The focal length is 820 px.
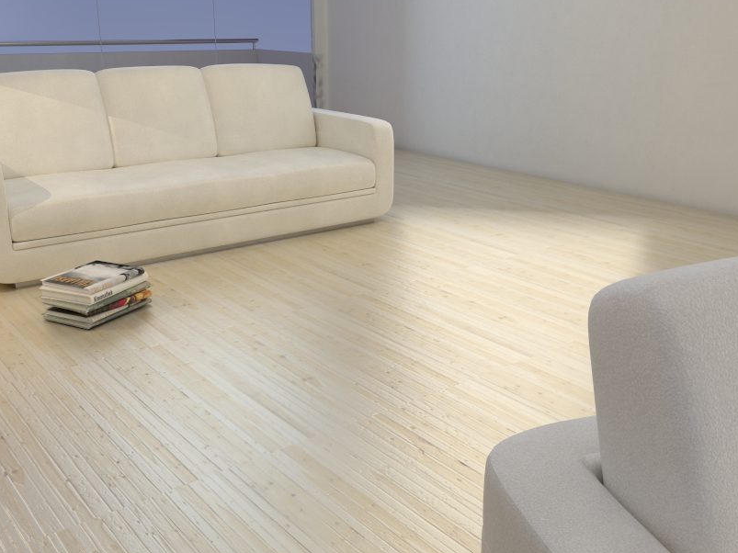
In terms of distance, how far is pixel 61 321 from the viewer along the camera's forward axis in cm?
314

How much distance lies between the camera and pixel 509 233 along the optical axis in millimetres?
4381

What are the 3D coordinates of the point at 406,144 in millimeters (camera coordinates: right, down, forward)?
(330, -1154, 7090)

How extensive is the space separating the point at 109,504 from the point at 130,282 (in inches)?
54.0

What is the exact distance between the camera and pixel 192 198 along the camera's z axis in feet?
12.7

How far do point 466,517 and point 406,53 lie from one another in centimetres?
552

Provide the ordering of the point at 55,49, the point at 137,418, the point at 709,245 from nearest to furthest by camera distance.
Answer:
1. the point at 137,418
2. the point at 709,245
3. the point at 55,49

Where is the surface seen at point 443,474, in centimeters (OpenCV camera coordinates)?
(19, 51, 210)

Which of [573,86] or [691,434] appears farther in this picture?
[573,86]

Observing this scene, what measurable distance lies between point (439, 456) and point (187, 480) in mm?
652

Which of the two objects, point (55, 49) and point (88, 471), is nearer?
point (88, 471)

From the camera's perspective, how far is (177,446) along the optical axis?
7.39 feet

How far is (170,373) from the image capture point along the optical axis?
271 cm

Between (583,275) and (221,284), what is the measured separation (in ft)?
5.31

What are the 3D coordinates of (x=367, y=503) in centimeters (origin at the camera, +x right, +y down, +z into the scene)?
(0, 55, 198)

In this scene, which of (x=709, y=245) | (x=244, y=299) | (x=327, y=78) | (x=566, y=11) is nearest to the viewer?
(x=244, y=299)

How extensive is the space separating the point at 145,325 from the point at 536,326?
147 centimetres

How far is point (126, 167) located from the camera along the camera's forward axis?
4.20 meters

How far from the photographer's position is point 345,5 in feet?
24.3

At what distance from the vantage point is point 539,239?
14.0ft

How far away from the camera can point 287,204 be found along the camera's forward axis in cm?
422

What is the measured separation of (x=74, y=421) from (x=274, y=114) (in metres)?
2.67

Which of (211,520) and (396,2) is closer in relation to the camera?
(211,520)
